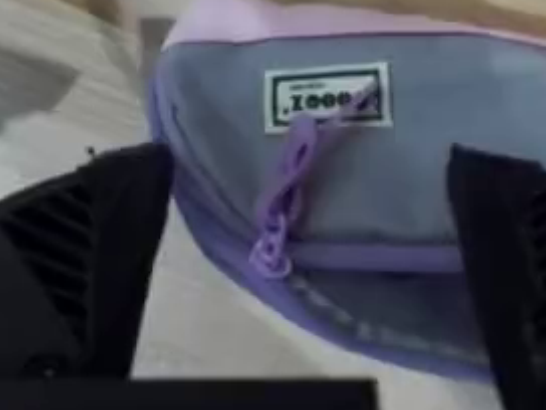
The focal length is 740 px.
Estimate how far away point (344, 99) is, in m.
0.225
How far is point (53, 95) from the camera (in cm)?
28.9
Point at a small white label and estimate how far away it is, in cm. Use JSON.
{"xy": [318, 89], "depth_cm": 22.7}
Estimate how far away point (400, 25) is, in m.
0.245
